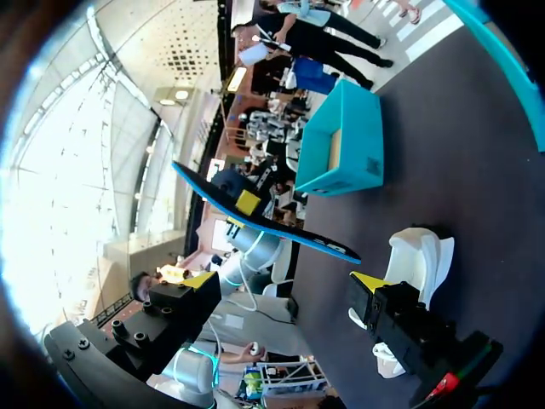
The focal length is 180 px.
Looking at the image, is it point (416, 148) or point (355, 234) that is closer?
point (416, 148)

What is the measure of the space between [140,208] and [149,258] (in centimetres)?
174.0

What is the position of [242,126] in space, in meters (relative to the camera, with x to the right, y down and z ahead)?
(-1.674, -3.293, 6.445)

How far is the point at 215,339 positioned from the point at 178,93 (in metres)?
6.986

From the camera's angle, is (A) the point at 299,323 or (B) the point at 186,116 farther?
(B) the point at 186,116

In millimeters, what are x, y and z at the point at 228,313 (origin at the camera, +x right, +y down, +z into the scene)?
(-305, 565, 830)

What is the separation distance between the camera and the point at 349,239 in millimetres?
531

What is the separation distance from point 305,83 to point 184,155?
5414 millimetres

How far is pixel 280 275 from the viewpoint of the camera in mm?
1507

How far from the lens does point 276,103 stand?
4.406m

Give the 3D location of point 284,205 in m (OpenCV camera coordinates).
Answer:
(0.005, -0.052, 2.399)

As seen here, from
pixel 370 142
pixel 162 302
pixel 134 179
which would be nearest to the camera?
pixel 162 302

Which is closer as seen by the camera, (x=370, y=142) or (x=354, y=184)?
(x=370, y=142)

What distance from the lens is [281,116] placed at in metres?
4.165

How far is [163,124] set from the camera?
4.706 meters

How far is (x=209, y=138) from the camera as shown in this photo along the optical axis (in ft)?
21.574

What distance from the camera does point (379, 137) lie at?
0.412 metres

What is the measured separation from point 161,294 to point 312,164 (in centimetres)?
75.0

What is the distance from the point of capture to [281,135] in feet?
15.252

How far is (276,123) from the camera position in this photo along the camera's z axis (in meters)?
4.107

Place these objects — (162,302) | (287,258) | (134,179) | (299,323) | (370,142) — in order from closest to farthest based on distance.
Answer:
(162,302) < (370,142) < (299,323) < (287,258) < (134,179)

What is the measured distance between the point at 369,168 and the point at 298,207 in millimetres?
2190

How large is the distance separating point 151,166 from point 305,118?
509.1 cm
